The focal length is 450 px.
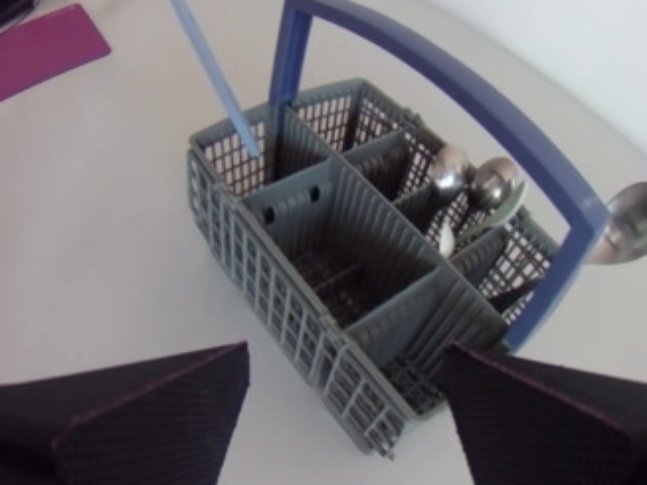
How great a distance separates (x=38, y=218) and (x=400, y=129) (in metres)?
0.34

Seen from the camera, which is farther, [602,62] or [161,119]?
[602,62]

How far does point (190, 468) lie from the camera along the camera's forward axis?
0.08 meters

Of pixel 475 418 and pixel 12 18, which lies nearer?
pixel 475 418

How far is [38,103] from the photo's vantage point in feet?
1.53

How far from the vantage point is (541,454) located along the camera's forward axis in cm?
6.2

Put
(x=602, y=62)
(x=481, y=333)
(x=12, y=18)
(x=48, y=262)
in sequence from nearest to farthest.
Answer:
1. (x=481, y=333)
2. (x=48, y=262)
3. (x=602, y=62)
4. (x=12, y=18)

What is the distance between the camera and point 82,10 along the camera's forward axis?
62.1 centimetres

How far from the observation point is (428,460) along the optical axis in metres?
0.28

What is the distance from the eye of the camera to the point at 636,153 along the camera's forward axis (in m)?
0.55

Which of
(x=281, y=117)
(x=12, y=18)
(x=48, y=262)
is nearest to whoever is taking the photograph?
(x=281, y=117)

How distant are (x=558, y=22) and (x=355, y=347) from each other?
0.65 m

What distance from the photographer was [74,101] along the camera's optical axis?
47.2 cm

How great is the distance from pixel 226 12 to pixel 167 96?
0.791 ft

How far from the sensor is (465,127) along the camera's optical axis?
1.688 ft

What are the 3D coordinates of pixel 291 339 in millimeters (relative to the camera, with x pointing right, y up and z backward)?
(-20, -60, -273)

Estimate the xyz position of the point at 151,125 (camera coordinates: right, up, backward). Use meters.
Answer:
(-0.189, 0.126, -0.455)

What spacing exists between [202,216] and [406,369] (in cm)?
17.4

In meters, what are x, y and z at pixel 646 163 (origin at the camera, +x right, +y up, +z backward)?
(0.478, 0.118, -0.538)

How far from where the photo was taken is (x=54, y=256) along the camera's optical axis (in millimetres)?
345

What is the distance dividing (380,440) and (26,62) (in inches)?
26.22

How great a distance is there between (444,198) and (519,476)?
9.21 inches

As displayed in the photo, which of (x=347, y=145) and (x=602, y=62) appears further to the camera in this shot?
(x=602, y=62)
